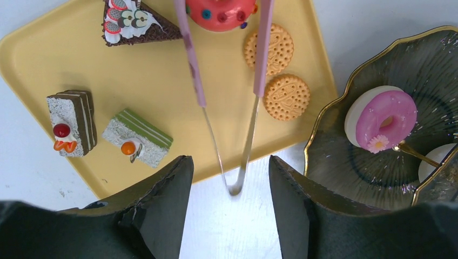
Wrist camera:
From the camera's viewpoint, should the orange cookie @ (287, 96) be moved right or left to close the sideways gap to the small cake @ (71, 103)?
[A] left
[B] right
A
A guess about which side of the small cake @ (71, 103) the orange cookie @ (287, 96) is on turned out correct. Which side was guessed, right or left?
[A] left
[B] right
B
